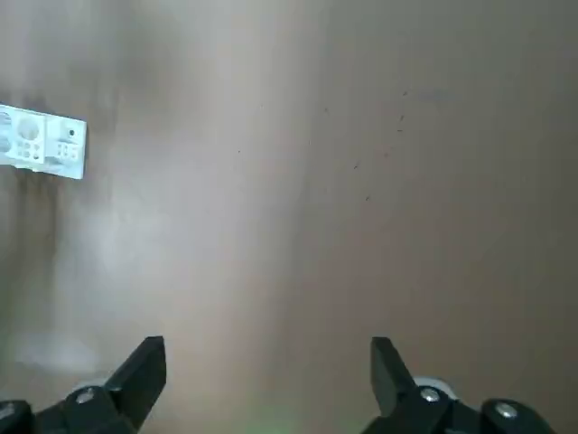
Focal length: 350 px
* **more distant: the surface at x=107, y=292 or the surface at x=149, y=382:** the surface at x=107, y=292
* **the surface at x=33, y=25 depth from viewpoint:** 567 mm
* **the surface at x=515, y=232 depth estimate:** 566 mm
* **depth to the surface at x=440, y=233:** 576 mm
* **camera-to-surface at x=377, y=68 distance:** 538 mm
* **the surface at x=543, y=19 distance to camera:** 508 mm
